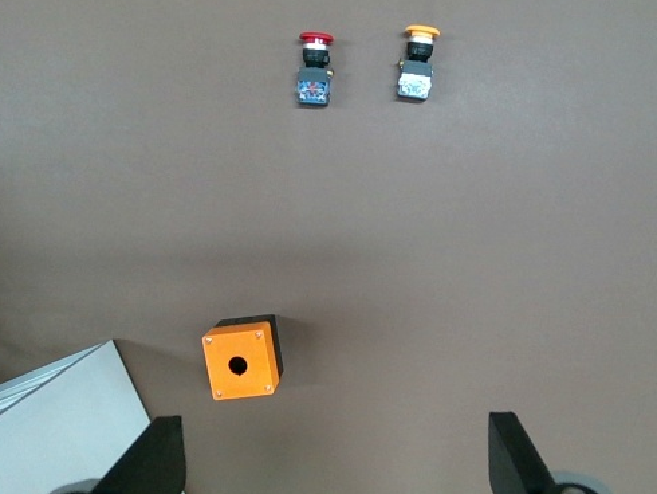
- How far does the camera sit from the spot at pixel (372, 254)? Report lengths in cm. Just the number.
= 63.0
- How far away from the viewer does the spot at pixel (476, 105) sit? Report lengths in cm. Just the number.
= 58.7
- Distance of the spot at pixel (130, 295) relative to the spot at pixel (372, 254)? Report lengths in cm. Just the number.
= 30.7
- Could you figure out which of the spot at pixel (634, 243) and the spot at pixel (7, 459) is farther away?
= spot at pixel (634, 243)
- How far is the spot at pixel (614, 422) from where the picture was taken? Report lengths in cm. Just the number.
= 63.3
